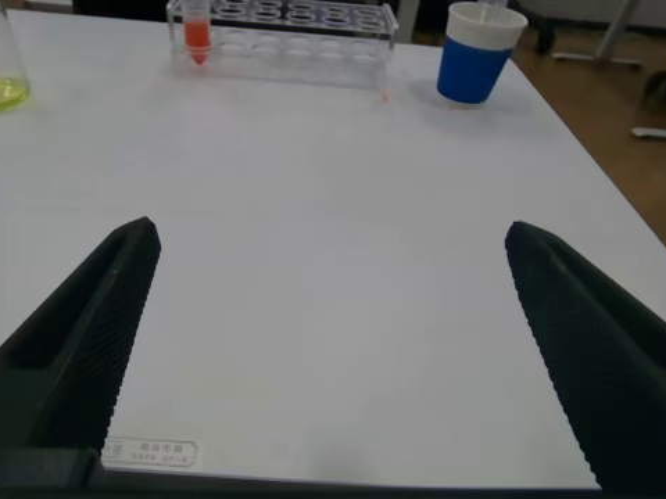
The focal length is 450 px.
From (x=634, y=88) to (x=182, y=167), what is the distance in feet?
9.726

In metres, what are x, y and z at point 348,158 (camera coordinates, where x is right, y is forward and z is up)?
(0.014, 0.412, 0.082)

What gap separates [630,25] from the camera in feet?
10.974

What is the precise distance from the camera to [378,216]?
0.356 meters

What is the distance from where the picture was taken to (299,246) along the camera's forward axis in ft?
1.053

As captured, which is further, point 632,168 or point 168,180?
point 632,168

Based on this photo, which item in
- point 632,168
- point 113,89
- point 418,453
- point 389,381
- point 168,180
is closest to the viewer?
point 418,453

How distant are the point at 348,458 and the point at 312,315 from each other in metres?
0.088

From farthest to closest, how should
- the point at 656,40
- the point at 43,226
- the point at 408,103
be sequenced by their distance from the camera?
1. the point at 656,40
2. the point at 408,103
3. the point at 43,226

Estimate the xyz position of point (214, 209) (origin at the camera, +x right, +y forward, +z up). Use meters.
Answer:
(-0.090, 0.337, 0.030)

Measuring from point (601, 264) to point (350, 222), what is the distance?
190 mm

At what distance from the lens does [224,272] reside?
11.52 inches

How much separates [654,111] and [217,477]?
286.5 centimetres

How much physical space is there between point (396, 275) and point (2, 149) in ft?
1.121

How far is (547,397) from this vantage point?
258 mm

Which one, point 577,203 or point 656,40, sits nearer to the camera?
point 577,203

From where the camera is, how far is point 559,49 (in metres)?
2.919

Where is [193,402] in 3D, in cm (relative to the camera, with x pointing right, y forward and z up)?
(-7.2, 22.5, -7.9)

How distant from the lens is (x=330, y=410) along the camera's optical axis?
0.766ft

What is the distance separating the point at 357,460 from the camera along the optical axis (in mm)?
217

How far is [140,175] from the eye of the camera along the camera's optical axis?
1.170 ft

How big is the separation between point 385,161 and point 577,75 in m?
2.749

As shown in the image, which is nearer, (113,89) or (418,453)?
(418,453)
